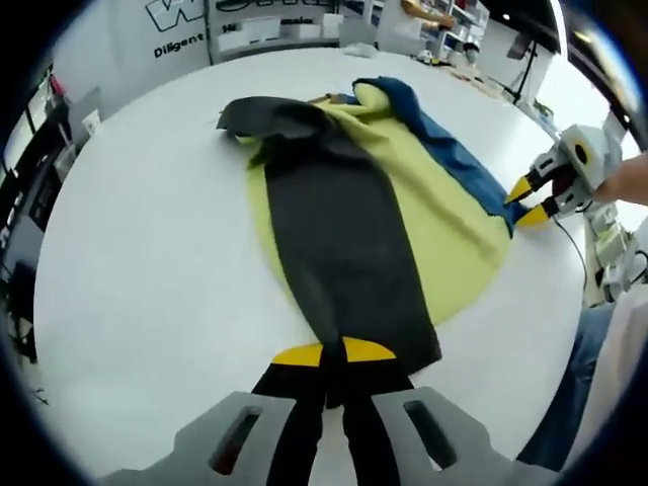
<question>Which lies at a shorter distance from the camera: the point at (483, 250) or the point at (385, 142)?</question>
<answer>The point at (483, 250) is the nearer one.</answer>
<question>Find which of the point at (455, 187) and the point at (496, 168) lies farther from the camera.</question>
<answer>The point at (496, 168) is the more distant one.</answer>
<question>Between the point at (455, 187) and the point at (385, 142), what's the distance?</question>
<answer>Just about 94 millimeters.</answer>
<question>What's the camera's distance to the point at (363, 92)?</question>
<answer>About 246 millimeters.</answer>
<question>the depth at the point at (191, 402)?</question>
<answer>The camera is 90 millimeters from the point at (191, 402).</answer>
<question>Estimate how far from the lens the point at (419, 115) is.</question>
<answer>Close to 243 millimeters.</answer>
